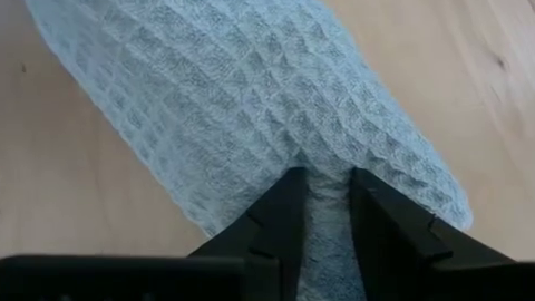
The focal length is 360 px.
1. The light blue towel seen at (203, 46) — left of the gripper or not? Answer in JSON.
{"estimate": true}
